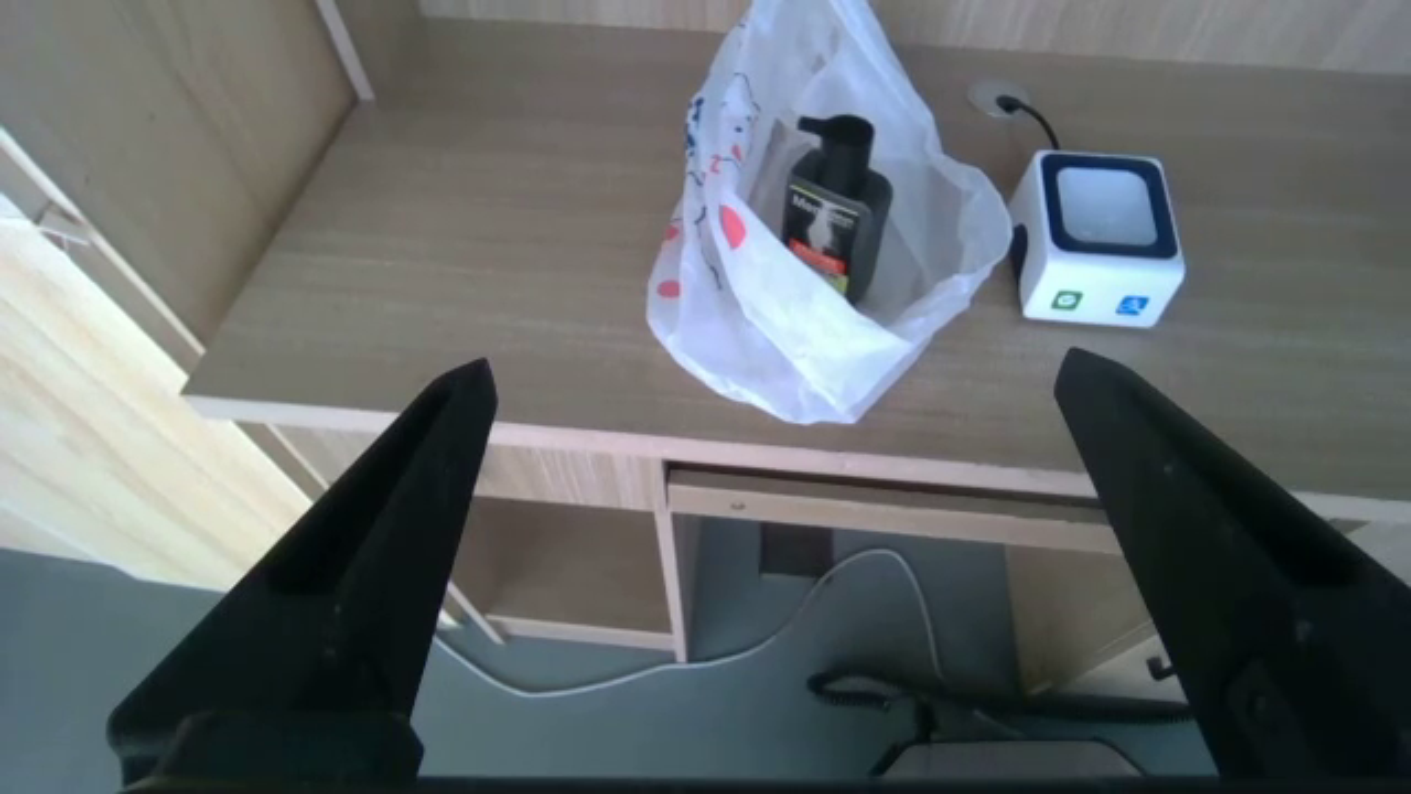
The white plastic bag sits 46 centimetres from the camera.
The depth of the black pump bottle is 44 centimetres.
